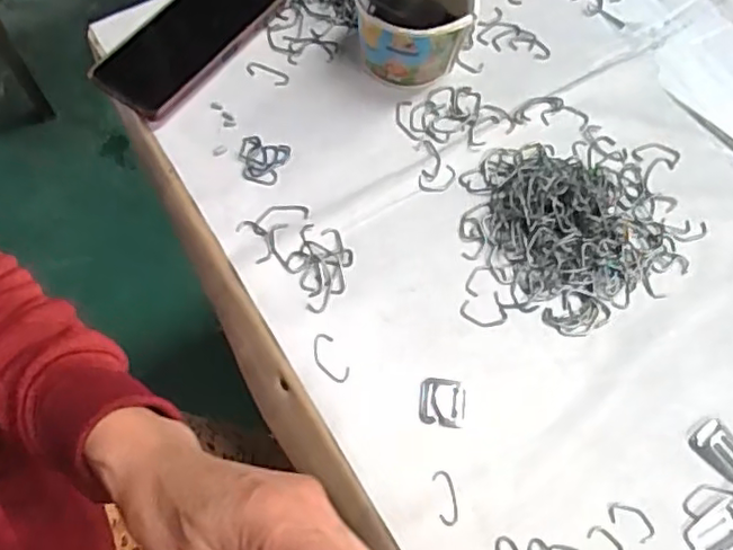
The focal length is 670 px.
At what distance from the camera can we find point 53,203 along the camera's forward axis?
1.367 meters

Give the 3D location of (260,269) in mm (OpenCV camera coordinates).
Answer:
(-78, -4, 491)

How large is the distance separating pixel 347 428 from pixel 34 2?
1490 millimetres

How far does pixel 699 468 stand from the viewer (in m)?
0.456

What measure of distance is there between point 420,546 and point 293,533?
222mm

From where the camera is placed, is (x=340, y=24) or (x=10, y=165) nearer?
(x=340, y=24)

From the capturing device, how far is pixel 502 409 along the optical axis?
1.526ft

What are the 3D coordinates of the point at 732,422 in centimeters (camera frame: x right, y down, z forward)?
(24.9, 10.0, 46.7)

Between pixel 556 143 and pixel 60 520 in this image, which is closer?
pixel 60 520

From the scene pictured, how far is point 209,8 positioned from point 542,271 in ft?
1.224

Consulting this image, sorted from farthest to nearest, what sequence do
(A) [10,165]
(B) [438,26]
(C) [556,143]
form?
(A) [10,165]
(C) [556,143]
(B) [438,26]

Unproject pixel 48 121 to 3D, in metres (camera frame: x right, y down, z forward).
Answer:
(-0.650, -0.315, 1.358)

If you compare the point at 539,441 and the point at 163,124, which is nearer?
the point at 539,441

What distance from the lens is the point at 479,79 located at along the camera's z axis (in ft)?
1.865

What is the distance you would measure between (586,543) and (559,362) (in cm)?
11.9

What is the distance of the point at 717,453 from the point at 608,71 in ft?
1.036

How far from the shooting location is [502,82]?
1.858 ft

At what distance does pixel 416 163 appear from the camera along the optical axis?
53.2 cm

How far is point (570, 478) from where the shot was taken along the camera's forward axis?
0.451 meters

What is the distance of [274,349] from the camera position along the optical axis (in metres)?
0.473

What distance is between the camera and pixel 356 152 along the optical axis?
532 mm

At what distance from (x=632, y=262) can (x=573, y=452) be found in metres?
0.151

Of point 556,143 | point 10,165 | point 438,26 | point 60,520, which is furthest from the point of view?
point 10,165
